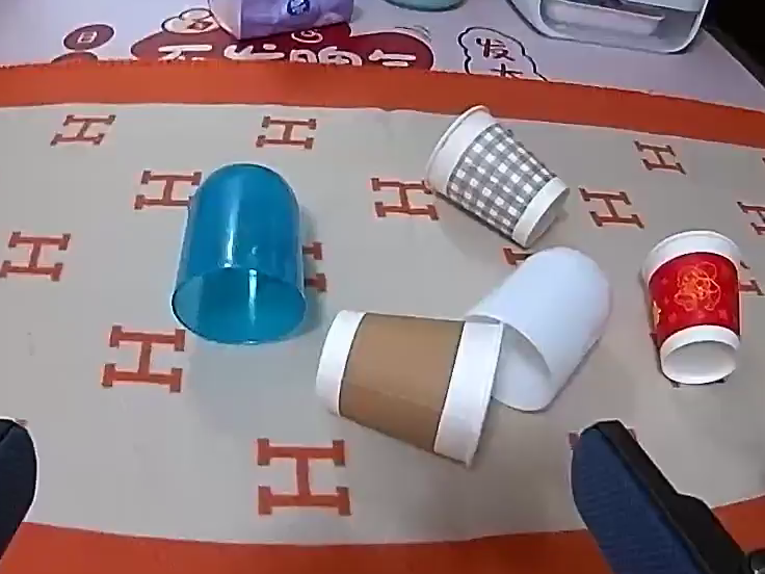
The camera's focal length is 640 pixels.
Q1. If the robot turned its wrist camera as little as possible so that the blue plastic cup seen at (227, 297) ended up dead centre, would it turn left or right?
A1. left

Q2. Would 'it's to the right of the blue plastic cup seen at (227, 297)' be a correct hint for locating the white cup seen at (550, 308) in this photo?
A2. yes

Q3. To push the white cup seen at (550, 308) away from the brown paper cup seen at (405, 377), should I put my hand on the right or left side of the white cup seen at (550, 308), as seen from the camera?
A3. left

